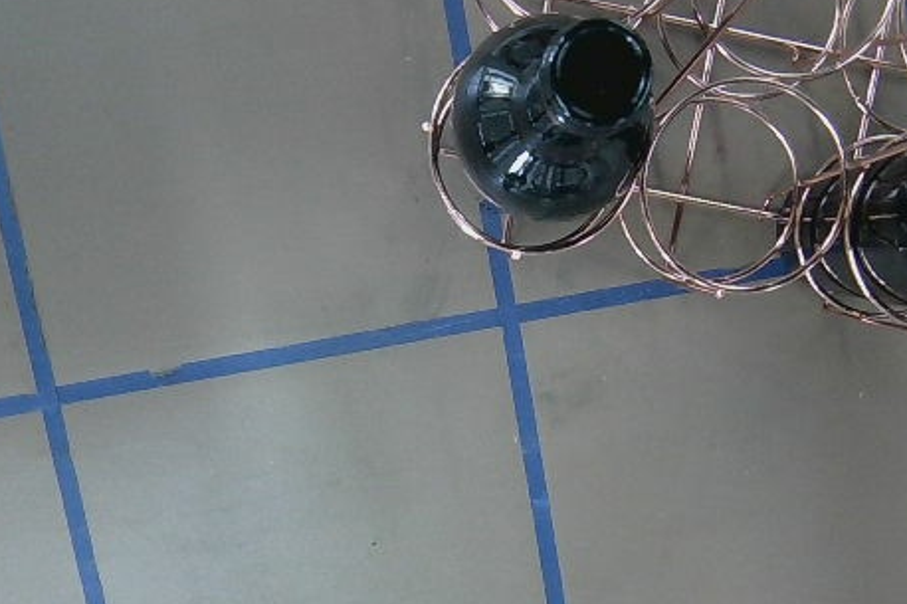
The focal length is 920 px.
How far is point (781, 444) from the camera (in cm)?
50.1
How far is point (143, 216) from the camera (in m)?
0.471
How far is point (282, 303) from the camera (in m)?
0.479
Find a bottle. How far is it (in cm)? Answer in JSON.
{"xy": [555, 98], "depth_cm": 22.6}
